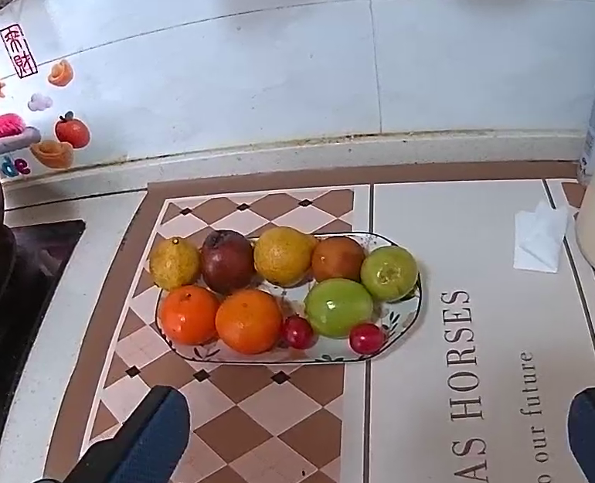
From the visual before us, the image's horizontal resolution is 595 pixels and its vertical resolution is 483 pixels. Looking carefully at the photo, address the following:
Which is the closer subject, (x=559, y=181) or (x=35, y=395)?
(x=35, y=395)

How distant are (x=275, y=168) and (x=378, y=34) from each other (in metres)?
0.233

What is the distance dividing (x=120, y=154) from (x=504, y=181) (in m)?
0.543

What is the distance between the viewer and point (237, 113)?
0.603m

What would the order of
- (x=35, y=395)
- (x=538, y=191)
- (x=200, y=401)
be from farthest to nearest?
(x=538, y=191) > (x=35, y=395) > (x=200, y=401)

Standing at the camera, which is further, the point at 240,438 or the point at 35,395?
the point at 35,395

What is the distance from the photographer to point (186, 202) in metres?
0.655

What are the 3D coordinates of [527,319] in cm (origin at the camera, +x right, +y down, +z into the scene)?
(22.5, 7.7, 42.8)

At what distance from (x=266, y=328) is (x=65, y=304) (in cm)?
31.1

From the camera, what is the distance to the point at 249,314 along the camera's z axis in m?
0.433

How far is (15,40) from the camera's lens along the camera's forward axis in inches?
20.87

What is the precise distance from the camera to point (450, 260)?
49.8 cm

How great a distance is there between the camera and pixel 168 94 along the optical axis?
0.589 metres

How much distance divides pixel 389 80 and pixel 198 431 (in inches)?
17.30

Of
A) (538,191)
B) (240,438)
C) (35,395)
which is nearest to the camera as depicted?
(240,438)

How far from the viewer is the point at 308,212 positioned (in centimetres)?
59.1

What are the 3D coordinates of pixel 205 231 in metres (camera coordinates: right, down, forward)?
(-0.118, -0.013, 0.605)

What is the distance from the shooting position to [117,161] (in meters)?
0.683

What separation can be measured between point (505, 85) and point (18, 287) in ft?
2.322

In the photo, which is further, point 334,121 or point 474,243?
point 334,121

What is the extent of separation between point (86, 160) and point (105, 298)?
246mm

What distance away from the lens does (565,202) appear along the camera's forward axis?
0.521 metres

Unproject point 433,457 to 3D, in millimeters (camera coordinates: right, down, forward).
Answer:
(109, 182, 360)
